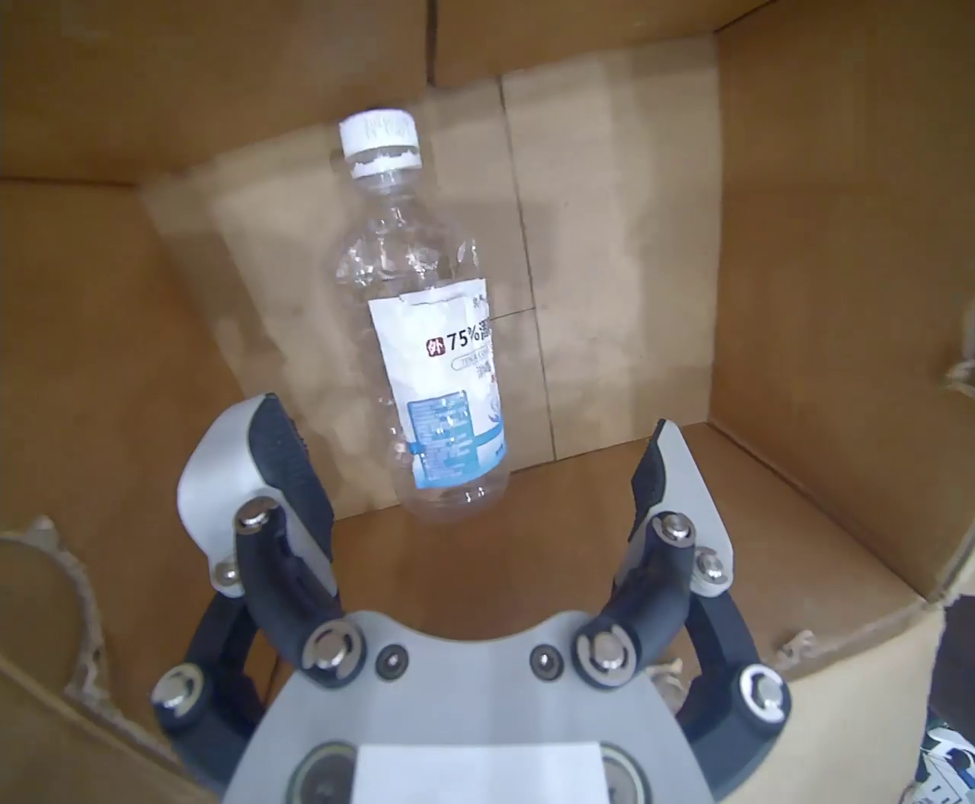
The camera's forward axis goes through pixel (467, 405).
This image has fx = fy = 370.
Locate the bottle in 3D relative to the camera. Output x, y, z in inches, where the axes are x forward, y left, z up.
Answer:
[5.6, 0.9, 1.8]
What are the camera-frame x, y, z coordinates of the blue-white label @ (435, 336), in inches? The axes are x forward, y left, z up.
Answer:
[5.8, 0.6, 1.1]
